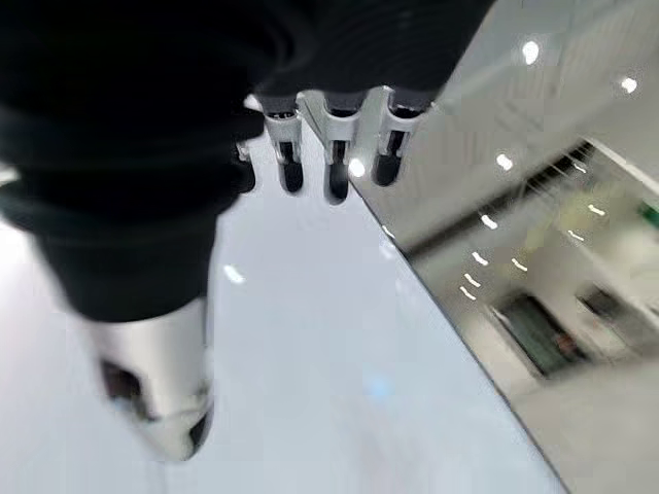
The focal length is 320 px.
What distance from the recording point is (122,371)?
13.7cm

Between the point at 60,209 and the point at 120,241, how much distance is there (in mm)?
13

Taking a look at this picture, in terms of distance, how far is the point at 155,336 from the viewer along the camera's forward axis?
4.93 inches

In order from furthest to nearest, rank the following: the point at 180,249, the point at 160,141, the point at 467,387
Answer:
the point at 467,387, the point at 180,249, the point at 160,141

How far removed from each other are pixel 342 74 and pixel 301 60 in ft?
0.037

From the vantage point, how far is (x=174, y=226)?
0.266 ft

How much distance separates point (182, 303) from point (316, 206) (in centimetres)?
66.8

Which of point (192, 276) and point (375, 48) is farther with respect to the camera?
point (192, 276)

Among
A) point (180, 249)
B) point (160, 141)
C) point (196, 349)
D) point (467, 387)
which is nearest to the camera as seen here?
point (160, 141)

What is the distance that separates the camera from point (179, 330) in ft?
0.426

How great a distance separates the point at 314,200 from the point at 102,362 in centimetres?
67.7

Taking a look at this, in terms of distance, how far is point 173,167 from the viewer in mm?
69

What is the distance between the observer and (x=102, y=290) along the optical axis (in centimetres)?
9.5

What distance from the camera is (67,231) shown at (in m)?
0.073

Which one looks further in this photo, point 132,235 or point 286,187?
point 286,187

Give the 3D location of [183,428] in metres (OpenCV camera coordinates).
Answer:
(-0.066, 0.084, 0.165)

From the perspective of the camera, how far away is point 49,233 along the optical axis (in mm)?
73

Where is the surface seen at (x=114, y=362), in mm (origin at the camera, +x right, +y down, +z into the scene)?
(-81, 41, 133)

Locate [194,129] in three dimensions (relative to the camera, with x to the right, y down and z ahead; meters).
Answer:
(-0.023, -0.026, 0.063)

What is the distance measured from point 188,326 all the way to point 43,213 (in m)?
0.073

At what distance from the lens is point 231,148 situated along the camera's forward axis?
0.241 feet

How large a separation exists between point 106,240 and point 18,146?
0.084ft

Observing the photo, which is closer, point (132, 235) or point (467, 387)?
point (132, 235)
